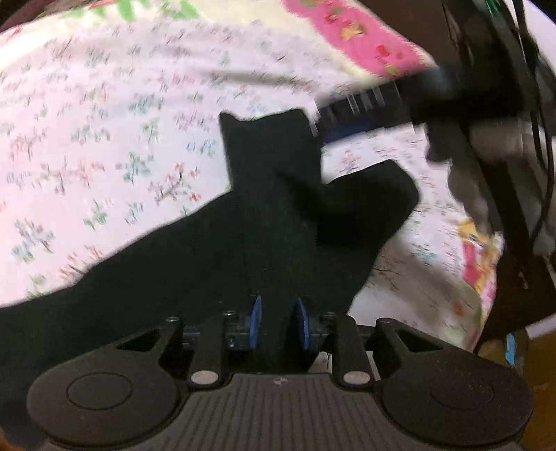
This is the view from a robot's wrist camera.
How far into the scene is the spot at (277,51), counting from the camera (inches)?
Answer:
Estimated at 16.7 in.
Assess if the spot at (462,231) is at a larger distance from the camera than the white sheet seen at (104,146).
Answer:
Yes.
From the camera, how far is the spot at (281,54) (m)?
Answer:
0.429 m, roughly.
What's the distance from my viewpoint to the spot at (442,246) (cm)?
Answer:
It's 31.4 cm away.
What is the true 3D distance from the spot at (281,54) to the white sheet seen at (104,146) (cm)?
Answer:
Approximately 40.3 cm.
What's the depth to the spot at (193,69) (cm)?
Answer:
I'd say 31.8 cm.
